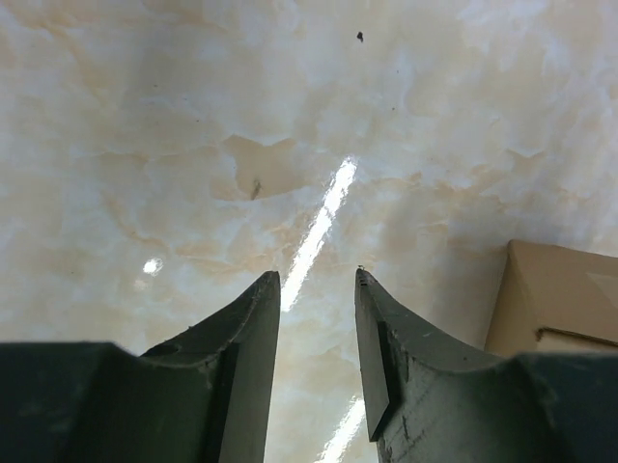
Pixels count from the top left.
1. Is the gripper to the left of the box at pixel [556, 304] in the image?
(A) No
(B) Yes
(B) Yes
